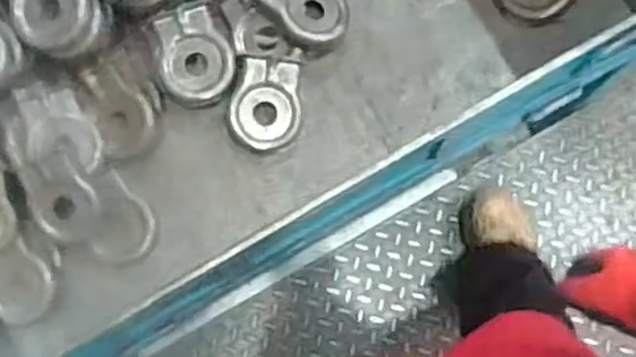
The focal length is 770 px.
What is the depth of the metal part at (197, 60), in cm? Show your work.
Endpoints: (191, 0), (191, 108)
Physical span ~ 14.5 cm
Apparent span = 108 - 0 = 108 px
Depth = focal length * physical span / apparent span = 770 * 14.5 / 108 = 103.4 cm
